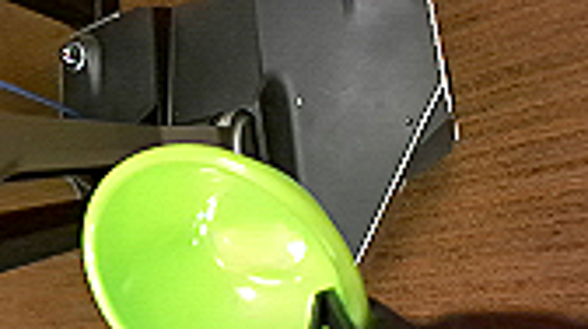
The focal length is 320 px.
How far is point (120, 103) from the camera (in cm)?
54.5
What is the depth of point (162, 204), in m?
0.15
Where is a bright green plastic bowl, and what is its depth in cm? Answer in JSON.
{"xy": [215, 246], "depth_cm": 16.6}
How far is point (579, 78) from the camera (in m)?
0.55
